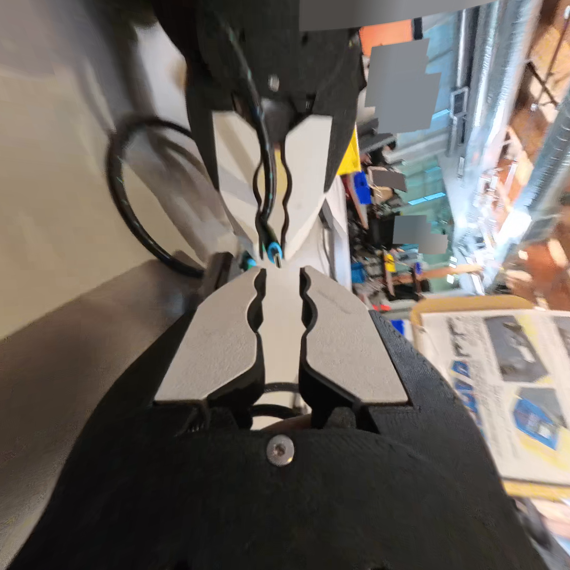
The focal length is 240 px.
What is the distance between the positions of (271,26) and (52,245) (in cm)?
15.0

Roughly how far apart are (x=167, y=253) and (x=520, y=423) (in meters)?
0.604

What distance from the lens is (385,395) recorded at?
0.064 m

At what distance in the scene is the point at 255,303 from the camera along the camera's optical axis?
0.329 feet

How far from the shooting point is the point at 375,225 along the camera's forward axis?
4068 millimetres

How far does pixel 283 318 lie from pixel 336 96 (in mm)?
240

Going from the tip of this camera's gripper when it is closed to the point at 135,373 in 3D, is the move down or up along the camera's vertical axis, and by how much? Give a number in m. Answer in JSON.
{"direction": "down", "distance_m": 0.034}

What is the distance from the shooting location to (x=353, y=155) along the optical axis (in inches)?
17.70

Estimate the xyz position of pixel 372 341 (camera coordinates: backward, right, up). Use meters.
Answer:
(-0.080, 0.029, -0.019)

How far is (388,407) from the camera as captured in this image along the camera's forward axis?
62 millimetres

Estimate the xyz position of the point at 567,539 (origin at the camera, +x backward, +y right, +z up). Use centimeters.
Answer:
(-309.2, 365.6, -329.5)

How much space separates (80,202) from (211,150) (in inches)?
3.10

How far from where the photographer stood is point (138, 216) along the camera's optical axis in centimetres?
16.3

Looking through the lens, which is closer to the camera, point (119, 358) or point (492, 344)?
point (119, 358)

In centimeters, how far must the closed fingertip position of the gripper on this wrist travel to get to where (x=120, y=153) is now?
13.0

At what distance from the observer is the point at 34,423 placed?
0.105 metres

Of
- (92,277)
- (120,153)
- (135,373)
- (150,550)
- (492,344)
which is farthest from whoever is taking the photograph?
(492,344)

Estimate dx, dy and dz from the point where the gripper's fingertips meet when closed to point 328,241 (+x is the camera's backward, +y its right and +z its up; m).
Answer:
(-0.413, 0.102, 0.092)

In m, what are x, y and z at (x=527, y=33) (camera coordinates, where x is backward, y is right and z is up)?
(-3.322, 3.363, 3.495)

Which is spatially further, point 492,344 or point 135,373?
point 492,344

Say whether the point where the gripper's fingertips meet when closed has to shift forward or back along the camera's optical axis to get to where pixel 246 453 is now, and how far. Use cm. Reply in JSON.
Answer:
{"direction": "back", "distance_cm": 9.5}

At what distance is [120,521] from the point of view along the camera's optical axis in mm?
41

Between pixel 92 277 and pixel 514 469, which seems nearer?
pixel 92 277

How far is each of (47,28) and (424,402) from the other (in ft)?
0.837

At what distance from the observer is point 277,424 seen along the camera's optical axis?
0.107 metres

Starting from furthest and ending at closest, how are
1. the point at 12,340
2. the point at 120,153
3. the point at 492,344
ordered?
1. the point at 492,344
2. the point at 120,153
3. the point at 12,340

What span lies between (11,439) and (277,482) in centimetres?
12.6
